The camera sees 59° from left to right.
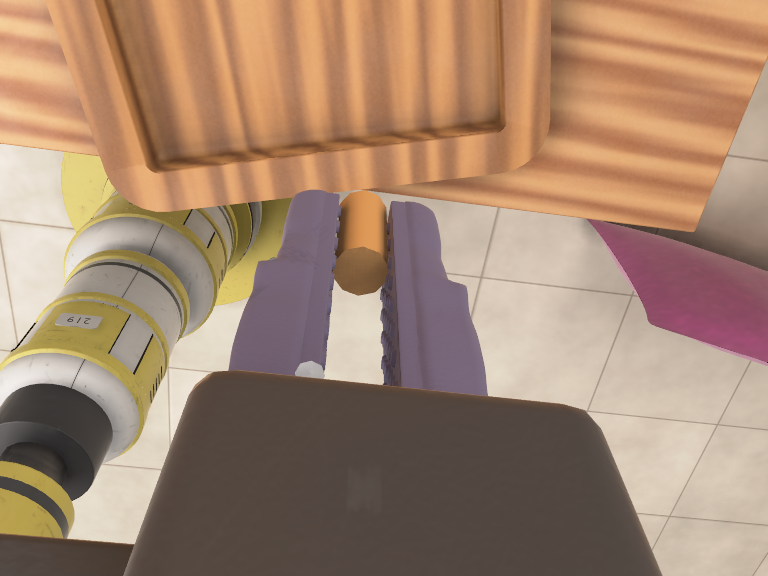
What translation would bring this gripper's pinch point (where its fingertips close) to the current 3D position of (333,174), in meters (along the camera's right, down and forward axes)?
(-0.025, -0.053, 0.240)

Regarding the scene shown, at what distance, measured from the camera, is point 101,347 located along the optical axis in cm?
70.5

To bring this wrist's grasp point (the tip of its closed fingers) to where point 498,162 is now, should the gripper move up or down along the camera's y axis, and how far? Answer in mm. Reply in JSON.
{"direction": "up", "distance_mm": 60}

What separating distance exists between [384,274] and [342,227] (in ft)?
0.056

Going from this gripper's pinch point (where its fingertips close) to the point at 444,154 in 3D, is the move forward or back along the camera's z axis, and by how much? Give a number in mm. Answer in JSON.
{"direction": "forward", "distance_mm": 235}

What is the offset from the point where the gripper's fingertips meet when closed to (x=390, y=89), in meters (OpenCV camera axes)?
(0.009, -0.103, 0.235)

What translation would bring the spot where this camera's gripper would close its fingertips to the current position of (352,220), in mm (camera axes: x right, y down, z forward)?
(-2, 0, -14)

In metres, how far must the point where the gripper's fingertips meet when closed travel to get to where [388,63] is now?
0.255

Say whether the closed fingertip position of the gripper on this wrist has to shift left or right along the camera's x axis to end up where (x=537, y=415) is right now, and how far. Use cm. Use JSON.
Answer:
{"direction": "right", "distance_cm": 1.7}

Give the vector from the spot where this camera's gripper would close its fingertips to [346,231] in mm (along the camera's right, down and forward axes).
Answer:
(-3, 3, -18)

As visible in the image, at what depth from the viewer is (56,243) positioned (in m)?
1.261

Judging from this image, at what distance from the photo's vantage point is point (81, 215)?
3.880 ft

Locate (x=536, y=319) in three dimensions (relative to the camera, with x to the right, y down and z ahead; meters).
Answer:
(0.305, 0.063, 1.361)

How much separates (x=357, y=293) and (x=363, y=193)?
0.030 m

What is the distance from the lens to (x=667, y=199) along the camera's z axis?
446 millimetres

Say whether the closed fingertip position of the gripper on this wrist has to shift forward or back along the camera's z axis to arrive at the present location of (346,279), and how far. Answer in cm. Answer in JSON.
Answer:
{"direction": "back", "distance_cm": 2.2}

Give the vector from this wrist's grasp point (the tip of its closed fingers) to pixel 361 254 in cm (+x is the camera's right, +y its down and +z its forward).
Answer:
(0.1, 0.8, -2.5)

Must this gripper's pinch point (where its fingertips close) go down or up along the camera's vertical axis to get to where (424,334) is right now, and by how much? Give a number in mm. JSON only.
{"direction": "down", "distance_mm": 23}

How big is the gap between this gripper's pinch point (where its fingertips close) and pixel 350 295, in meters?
1.161
